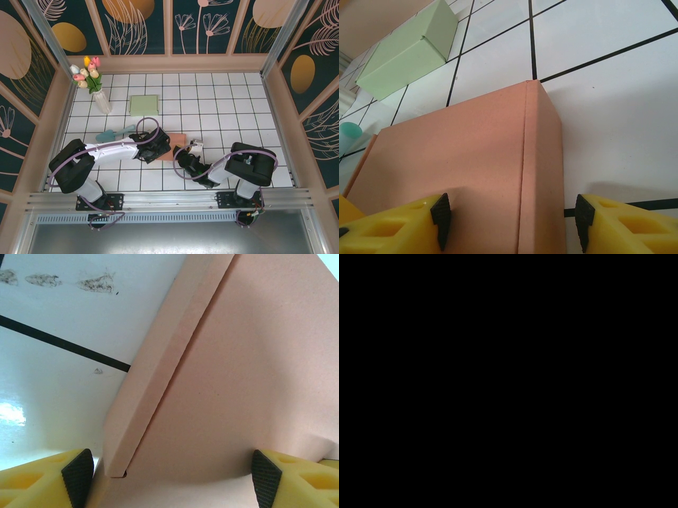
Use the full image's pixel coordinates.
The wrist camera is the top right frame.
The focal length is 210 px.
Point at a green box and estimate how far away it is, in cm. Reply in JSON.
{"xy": [411, 49], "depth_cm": 26.1}
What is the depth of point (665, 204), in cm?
8.9
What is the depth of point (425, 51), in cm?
26.1
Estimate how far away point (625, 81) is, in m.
0.128
